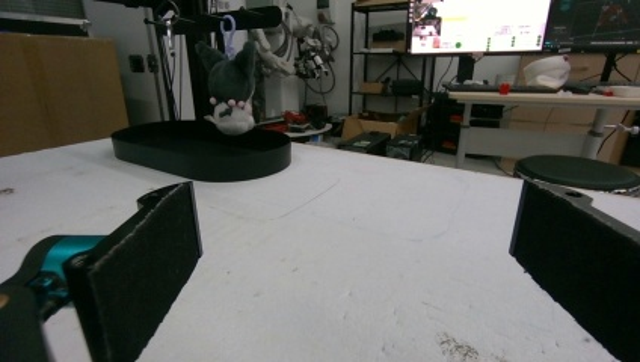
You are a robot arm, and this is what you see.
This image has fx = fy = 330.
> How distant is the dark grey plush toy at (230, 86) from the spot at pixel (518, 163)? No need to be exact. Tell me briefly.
The distance is about 1.0 m.
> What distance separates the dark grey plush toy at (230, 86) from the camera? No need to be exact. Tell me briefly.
0.4 m or so.
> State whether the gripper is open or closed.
The gripper is open, with a wide gap between its two jaws.
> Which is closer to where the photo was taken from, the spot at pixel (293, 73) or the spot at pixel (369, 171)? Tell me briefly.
Closer: the spot at pixel (369, 171)
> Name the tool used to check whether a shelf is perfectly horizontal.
A spirit level
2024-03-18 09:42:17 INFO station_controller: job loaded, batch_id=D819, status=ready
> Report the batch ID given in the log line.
D819
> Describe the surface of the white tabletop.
The white tabletop is marked with faint scratches and a few dark smudges.
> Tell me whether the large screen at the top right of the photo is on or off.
It's on
